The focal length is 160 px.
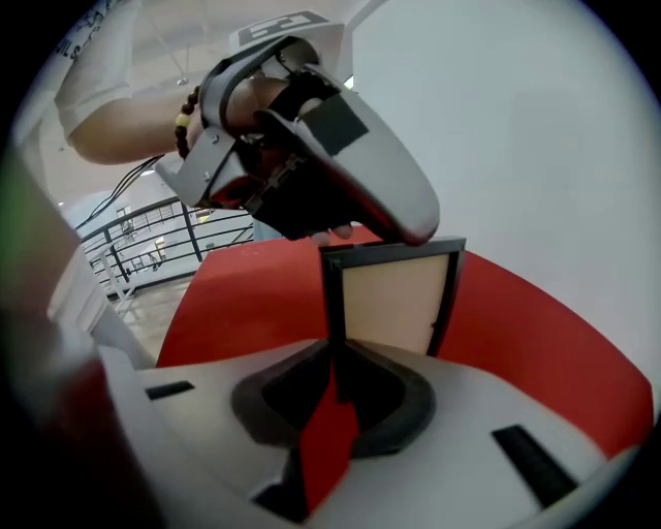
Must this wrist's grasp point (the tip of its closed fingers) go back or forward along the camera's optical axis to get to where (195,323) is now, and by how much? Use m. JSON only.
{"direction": "forward", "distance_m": 0.093}

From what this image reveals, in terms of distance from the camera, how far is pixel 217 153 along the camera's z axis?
0.260ft

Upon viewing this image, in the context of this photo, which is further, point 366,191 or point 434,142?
point 434,142

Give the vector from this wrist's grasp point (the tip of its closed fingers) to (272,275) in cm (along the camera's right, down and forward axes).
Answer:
(-13.1, -2.3, 22.9)

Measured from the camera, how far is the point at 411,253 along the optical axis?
8.7 cm

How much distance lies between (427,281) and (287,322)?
19.7 cm

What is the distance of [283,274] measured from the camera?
13.38 inches

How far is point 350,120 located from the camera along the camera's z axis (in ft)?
0.196

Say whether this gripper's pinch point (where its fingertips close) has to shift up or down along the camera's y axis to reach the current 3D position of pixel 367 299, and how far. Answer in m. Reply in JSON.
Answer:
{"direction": "up", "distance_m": 0.031}

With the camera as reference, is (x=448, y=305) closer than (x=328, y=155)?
No

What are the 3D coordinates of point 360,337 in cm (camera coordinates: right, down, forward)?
(1.7, 4.7, 9.1)

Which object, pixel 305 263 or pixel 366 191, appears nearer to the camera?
pixel 366 191

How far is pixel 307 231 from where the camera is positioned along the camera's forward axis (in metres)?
0.120

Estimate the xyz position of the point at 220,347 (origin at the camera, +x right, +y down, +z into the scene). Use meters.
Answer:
(-0.156, 0.118, 0.171)

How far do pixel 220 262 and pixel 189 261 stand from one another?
2197mm

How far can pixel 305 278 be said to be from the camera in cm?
32.6

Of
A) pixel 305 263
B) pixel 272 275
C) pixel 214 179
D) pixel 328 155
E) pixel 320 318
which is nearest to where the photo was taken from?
pixel 328 155

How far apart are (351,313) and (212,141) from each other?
0.149 meters

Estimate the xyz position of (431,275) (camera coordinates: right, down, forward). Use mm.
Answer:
(66, 9, 96)

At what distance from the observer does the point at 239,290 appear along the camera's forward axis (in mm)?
284

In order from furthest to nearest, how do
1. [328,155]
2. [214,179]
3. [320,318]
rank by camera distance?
[320,318], [214,179], [328,155]

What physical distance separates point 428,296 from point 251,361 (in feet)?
0.371

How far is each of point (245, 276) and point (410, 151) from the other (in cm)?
75.2

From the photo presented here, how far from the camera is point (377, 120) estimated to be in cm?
6.0

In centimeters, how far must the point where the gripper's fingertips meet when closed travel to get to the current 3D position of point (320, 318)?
12.6

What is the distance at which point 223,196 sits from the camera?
96 mm

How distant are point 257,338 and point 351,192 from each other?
0.709 feet
